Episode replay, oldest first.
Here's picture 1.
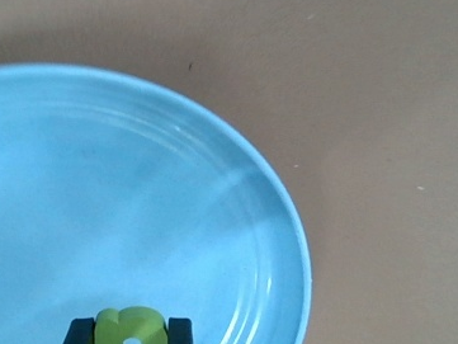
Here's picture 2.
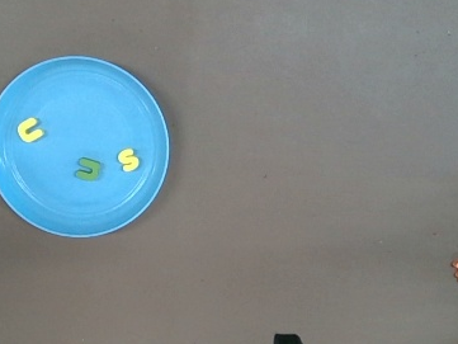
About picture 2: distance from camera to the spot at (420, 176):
61.2 centimeters
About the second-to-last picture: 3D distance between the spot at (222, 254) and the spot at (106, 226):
4.8 centimeters
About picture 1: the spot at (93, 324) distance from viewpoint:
15.3 centimeters
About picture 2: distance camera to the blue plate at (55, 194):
53.8 centimeters
